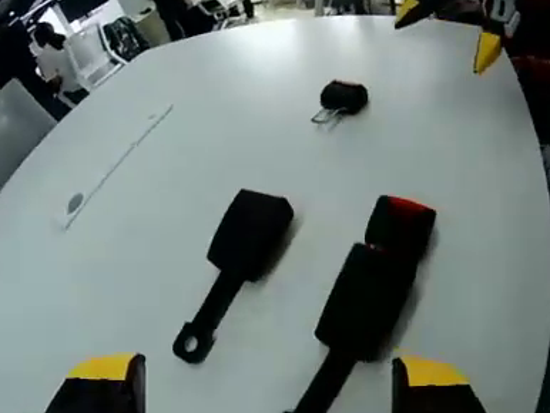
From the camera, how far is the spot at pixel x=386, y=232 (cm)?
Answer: 21.3 centimetres
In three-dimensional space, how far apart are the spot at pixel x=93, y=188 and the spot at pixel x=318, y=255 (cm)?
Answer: 36.5 centimetres
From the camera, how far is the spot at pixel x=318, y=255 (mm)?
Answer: 245 millimetres
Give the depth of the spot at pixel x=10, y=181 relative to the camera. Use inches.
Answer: 23.5 inches
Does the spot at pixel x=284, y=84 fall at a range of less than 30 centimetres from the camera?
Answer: nope
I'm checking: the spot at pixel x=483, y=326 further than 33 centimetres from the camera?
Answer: nope
